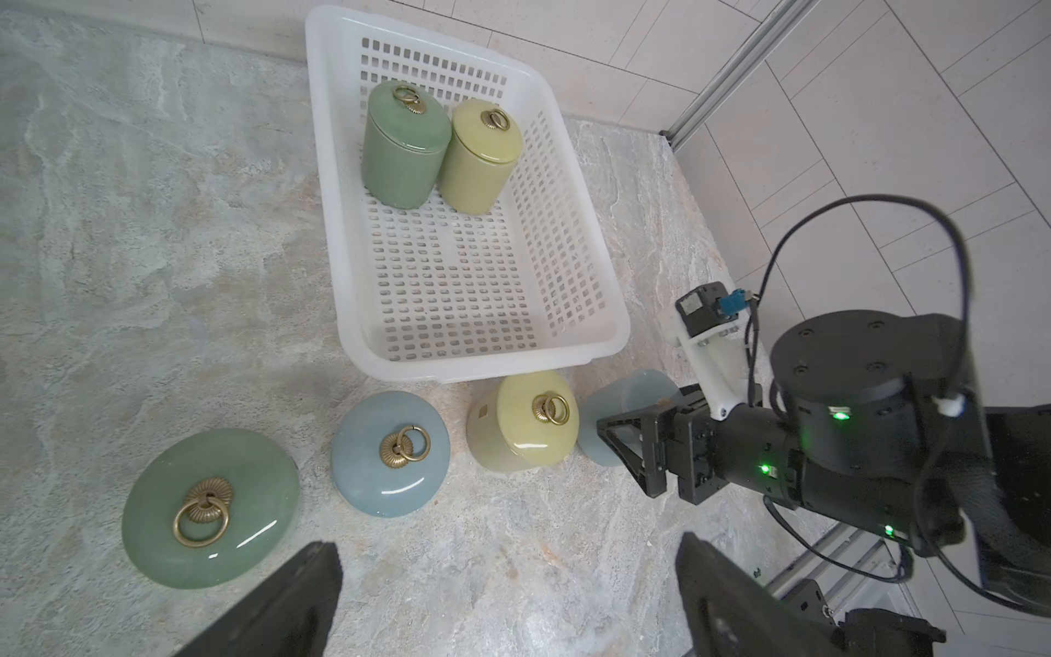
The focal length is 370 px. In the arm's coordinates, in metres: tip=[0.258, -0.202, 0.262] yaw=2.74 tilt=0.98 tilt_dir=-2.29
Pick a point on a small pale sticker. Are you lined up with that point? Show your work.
Small pale sticker: at (696, 305)
Going straight down, the gripper lands at: (383, 535)
Gap right in the picture ~ 0.194 m
Gap up in the picture ~ 0.152 m
Picture right, in the arm's axes = (cos(yaw), sin(yaw)) = (cos(2.74), sin(2.74)) = (-0.920, 0.391)
Picture up, in the arm's axes = (-sin(yaw), cos(yaw)) = (-0.391, -0.920)
Move = gap right * picture right + gap up * picture up = 0.194 * (-0.920, 0.391) + 0.152 * (-0.391, -0.920) = (-0.238, -0.064) m
New position = tip + move = (0.258, -0.202) + (-0.238, -0.064) = (0.020, -0.266) m
Length of the move = sqrt((-0.238)**2 + (-0.064)**2) = 0.246 m
Lined up (within 0.02 m)? 0.246 >= 0.02, so no
